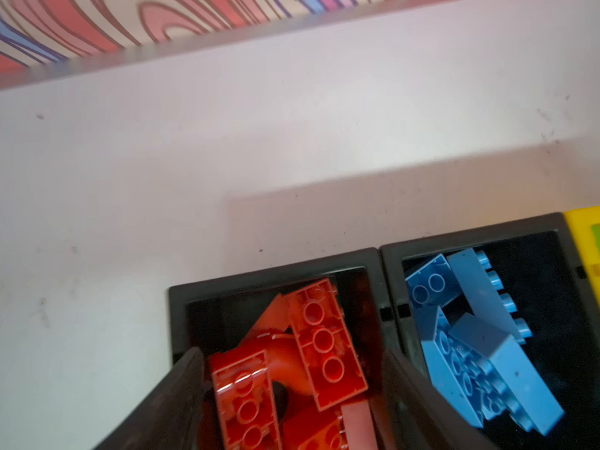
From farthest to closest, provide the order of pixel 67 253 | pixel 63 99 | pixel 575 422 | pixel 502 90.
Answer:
pixel 502 90, pixel 63 99, pixel 67 253, pixel 575 422

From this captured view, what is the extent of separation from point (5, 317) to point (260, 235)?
210 mm

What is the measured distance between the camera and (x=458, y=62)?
27.8 centimetres

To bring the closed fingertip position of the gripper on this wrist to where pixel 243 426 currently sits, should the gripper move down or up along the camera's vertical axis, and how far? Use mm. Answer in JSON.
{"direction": "down", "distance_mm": 58}

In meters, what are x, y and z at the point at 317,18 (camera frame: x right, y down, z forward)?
(0.019, -0.221, 0.286)

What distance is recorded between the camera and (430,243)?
5.99 inches

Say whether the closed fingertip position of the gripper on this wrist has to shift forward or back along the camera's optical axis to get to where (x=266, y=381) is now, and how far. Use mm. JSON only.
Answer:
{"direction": "forward", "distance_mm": 56}

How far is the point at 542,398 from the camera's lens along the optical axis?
5.82 inches

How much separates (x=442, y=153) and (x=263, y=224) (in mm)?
186

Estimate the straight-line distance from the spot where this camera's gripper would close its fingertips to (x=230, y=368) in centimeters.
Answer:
6.8

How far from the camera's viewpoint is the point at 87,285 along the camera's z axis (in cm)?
20.1

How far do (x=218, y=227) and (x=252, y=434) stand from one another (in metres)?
0.141

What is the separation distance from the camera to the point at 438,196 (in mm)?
242

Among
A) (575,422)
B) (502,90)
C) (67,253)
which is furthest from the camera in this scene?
(502,90)

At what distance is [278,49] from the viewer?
0.264 m

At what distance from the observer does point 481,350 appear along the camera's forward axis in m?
0.151

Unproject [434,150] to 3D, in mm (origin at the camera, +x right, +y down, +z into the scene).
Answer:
(132, -68, 252)

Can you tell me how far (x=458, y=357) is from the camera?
0.163 meters

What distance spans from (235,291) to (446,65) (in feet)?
1.010

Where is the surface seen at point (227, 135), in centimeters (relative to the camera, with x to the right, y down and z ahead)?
(-7.1, -8.1, 23.9)

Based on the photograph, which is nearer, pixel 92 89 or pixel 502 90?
pixel 92 89

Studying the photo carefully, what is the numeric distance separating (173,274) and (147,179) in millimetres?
86

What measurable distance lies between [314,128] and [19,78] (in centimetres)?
29.9

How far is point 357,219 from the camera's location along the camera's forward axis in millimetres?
231

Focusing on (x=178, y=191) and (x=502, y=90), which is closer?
(x=178, y=191)

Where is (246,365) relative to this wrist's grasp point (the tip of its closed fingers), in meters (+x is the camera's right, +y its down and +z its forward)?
(-0.027, 0.028, 0.054)

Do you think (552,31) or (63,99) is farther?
(552,31)
